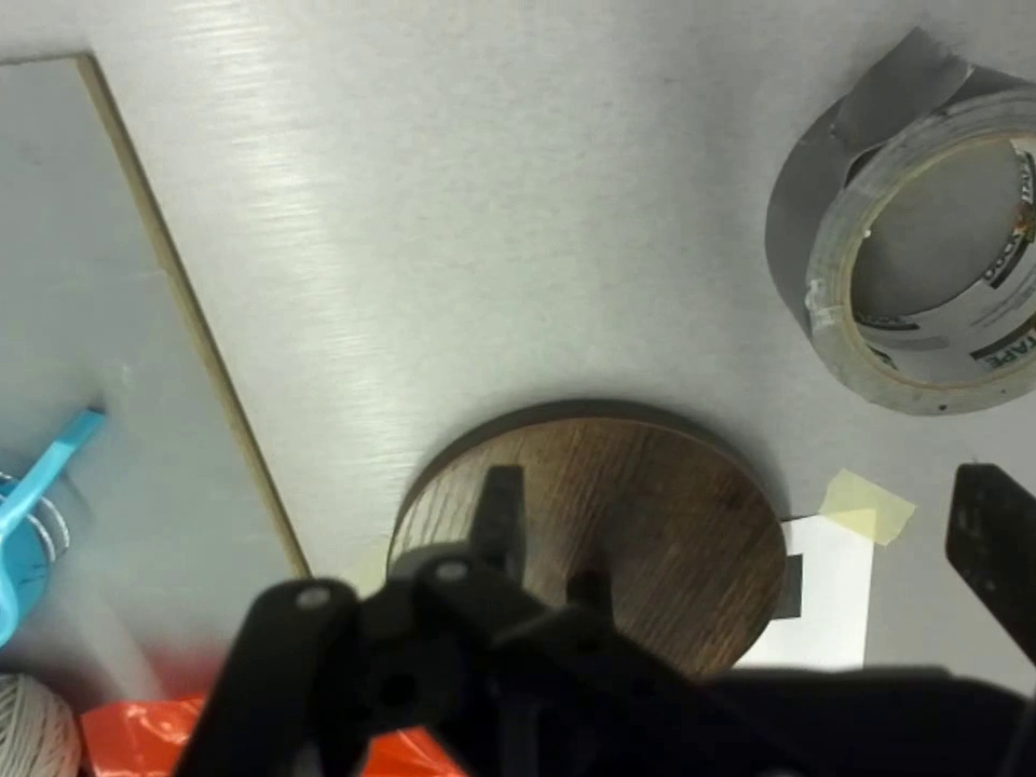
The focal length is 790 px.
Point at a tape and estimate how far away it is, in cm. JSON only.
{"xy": [953, 357], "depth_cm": 26.3}
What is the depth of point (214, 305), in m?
0.283
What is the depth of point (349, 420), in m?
0.309
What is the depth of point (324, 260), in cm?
27.6
